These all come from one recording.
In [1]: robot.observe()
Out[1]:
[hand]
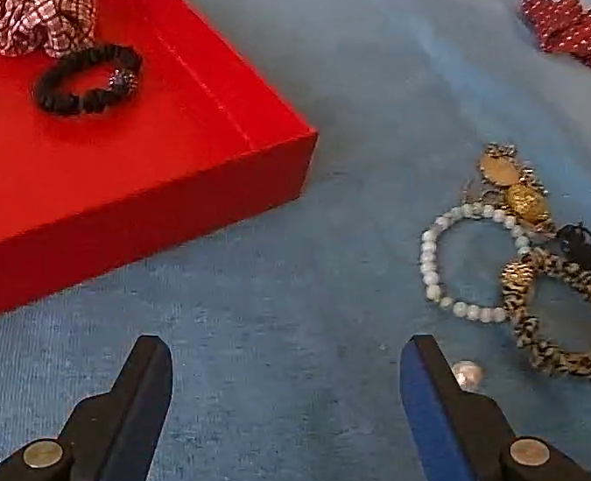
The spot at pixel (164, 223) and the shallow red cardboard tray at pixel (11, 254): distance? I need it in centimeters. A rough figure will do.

6cm

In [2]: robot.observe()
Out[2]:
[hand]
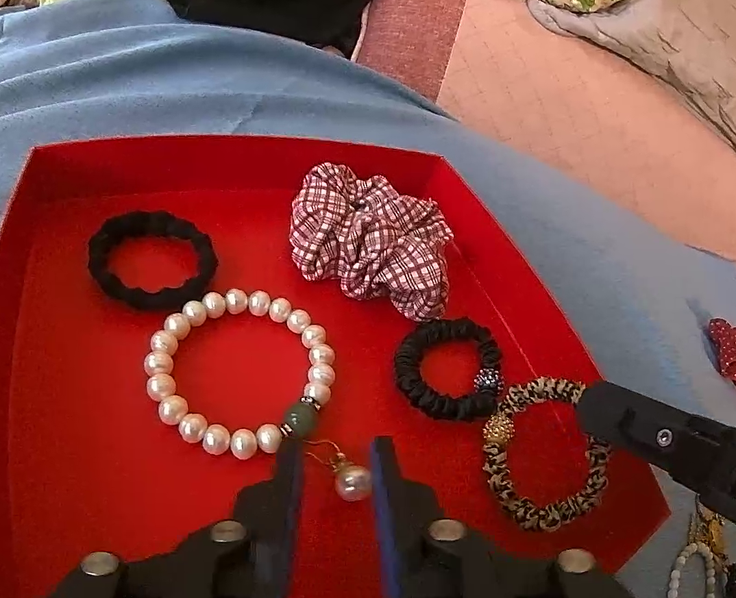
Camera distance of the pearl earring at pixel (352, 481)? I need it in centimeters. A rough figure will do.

13cm

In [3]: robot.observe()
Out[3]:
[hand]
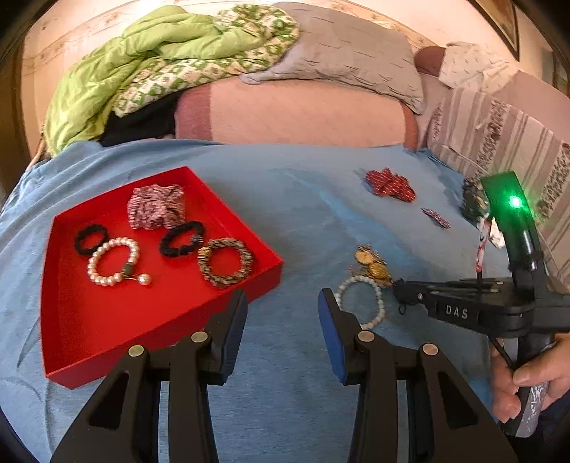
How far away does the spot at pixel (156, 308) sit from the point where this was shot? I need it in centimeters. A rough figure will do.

17cm

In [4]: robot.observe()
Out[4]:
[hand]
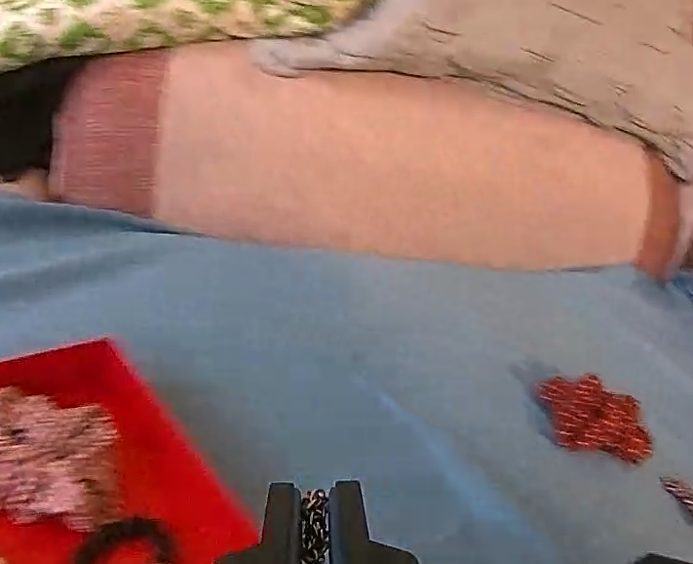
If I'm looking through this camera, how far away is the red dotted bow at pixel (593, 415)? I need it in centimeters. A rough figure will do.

42cm

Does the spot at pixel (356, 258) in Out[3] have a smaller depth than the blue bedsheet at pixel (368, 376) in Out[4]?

yes

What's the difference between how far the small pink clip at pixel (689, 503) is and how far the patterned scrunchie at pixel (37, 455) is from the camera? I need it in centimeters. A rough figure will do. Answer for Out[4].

14cm

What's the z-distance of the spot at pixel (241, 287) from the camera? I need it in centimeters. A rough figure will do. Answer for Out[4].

49cm

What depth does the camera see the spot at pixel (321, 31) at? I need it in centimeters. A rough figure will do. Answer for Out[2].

45cm

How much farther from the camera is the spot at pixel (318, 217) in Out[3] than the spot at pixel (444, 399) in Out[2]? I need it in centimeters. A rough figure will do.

14cm

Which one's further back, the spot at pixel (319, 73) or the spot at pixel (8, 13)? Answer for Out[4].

the spot at pixel (319, 73)

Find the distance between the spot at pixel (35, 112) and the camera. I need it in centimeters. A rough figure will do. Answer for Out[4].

54cm

